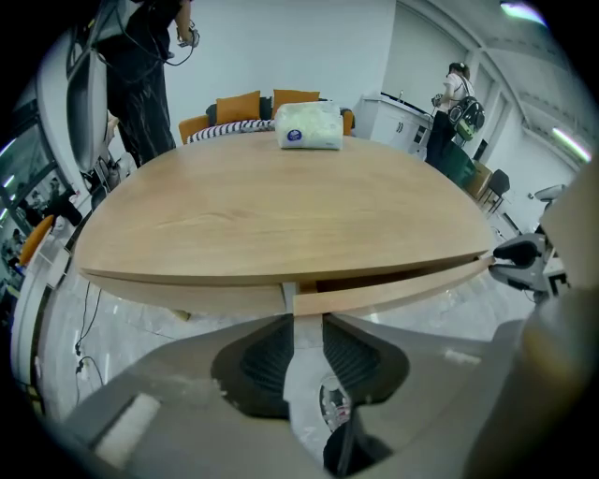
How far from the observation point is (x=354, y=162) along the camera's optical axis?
0.227 m

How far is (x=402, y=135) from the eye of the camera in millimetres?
1200

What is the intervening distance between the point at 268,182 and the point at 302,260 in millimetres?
113

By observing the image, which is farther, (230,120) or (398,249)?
(230,120)

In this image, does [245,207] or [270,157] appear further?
[270,157]

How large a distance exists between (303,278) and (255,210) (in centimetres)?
7.6

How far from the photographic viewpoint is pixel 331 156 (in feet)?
0.770

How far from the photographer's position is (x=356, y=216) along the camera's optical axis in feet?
0.420

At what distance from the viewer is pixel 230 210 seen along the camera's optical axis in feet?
0.404

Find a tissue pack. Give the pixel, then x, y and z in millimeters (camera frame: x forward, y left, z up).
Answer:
(310, 124), at (220, -13, 223)

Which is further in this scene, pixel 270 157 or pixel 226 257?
pixel 270 157

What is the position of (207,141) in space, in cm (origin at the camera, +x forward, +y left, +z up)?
(33.2, 29.7, 31.5)

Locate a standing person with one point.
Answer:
(454, 103)

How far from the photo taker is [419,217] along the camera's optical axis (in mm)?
140

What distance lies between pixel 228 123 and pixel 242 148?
4.713 feet

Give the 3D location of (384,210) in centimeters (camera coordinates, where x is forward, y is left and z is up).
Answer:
(13.9, -8.8, 3.5)

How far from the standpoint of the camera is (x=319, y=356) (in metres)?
0.375

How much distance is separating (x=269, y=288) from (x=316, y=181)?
0.133 meters

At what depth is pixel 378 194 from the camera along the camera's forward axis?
0.161 m
